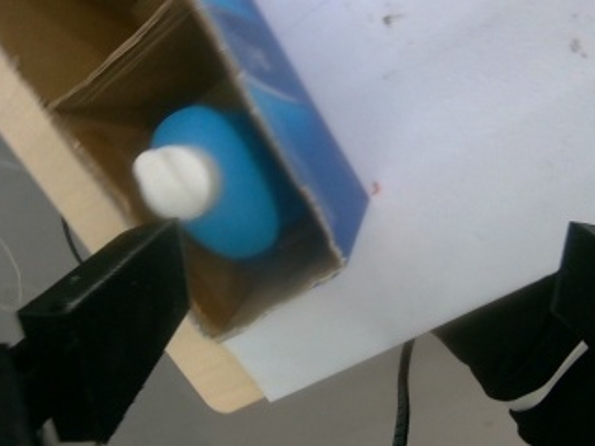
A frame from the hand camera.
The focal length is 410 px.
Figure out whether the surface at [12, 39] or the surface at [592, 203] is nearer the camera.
the surface at [12, 39]
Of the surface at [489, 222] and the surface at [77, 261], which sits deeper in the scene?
the surface at [77, 261]
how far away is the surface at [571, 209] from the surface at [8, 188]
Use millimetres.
approximately 1470 mm
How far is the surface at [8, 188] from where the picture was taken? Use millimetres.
approximately 1288 mm
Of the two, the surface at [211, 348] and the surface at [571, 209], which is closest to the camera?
the surface at [571, 209]
